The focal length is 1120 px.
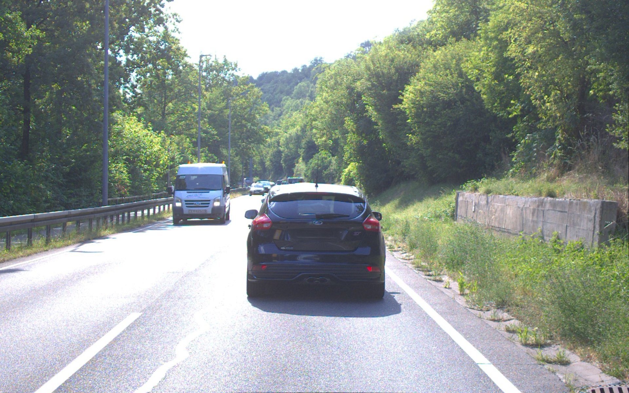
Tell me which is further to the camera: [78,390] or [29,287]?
[29,287]

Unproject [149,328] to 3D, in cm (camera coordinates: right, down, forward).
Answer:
(-164, 136, 1129)

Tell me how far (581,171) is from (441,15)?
3423cm

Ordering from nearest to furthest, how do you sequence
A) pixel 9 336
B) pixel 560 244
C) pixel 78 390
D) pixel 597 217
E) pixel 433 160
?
pixel 78 390 → pixel 9 336 → pixel 597 217 → pixel 560 244 → pixel 433 160

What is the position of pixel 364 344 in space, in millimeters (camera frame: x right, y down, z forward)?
(480, 1392, 10354)

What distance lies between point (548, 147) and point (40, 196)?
714 inches

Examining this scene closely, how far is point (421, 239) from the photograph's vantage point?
977 inches

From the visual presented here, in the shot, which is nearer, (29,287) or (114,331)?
(114,331)

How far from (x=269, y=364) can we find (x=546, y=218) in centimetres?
1265

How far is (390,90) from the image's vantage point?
52.6m

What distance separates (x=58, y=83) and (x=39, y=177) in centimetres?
615

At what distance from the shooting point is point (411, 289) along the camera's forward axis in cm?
1576

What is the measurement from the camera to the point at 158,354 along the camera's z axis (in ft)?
31.6

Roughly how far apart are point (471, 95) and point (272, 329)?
3233cm

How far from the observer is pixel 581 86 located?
26.1 metres

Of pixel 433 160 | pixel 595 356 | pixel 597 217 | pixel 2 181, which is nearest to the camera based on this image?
pixel 595 356

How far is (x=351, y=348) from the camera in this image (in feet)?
33.2

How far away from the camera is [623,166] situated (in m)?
23.6

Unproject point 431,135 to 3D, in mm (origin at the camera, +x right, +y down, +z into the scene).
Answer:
(4956, -2369, 46641)

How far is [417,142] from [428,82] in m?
5.77

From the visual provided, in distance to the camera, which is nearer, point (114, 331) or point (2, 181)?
point (114, 331)

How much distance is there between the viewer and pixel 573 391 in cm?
820

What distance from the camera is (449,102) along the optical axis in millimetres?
44548
